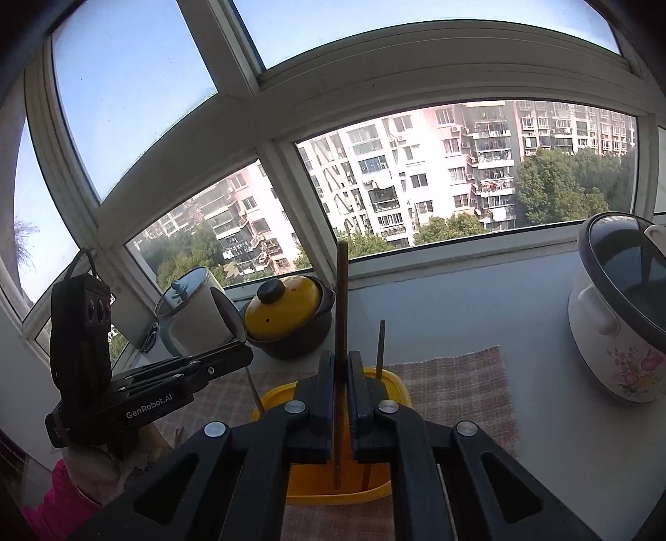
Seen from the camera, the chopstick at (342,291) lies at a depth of 11.2 cm.
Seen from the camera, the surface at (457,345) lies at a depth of 35.1 cm.
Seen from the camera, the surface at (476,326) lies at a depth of 36.1 cm.
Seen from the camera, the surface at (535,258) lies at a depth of 40.8 cm.
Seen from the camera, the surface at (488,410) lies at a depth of 25.4 cm.
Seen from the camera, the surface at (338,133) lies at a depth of 39.1 cm.
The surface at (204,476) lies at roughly 4.6 cm from the camera.
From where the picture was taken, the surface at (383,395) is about 9.2 cm away.
